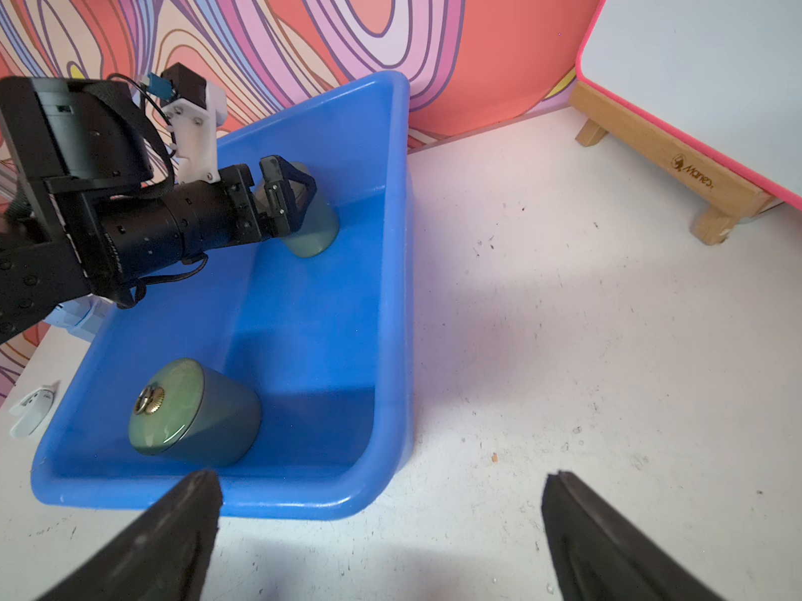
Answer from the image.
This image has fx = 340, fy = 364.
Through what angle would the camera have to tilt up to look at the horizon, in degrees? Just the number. 53
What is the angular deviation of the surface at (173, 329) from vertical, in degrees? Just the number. 7
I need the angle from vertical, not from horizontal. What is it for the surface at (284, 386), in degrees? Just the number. 89
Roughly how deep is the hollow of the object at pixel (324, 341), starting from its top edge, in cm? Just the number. 12.5
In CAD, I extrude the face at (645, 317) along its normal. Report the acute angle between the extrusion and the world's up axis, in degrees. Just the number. 0
